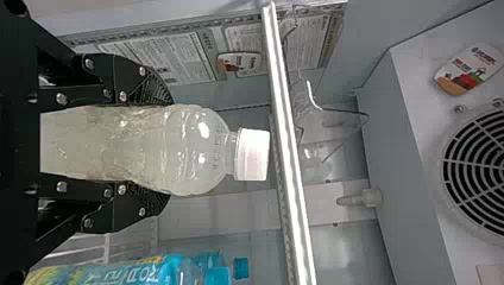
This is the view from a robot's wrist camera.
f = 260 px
**Question:** How long is the white cap at x=252, y=154, in cm? Round it.
**Answer:** 3 cm

**Question:** Where along the depth axis is the pale shelf bar at x=289, y=149, counting from the camera?
Options: 24 cm | 16 cm
**Answer:** 24 cm

**Question:** Would you say the white cap at x=252, y=154 or the round fan grille at x=478, y=171 is farther from the camera?
Options: the round fan grille | the white cap
**Answer:** the round fan grille

**Question:** The white cap at x=252, y=154: how wide, in cm? Round it.
**Answer:** 2 cm

